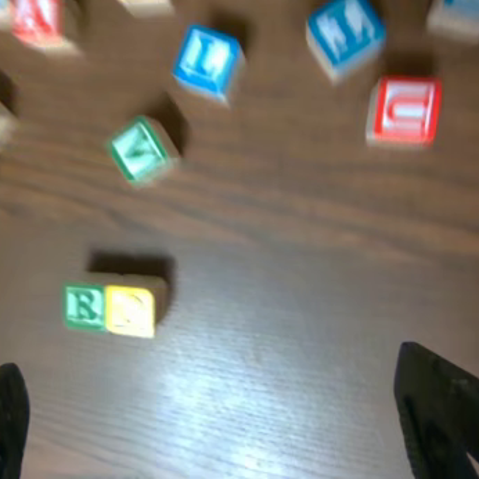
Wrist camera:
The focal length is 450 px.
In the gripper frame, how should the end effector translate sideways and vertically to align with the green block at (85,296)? Aligning the claw with the green block at (85,296) in the gripper's frame takes 2.8 in to the left and 3.4 in down.
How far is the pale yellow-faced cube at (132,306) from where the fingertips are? About 7.4 in from the pale yellow-faced cube at (132,306).
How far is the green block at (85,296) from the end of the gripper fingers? 8.0 in.
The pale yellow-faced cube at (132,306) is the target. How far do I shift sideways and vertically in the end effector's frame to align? To center the pale yellow-faced cube at (132,306) on the tool axis, the gripper moves 1.6 in to the left and 3.5 in down.
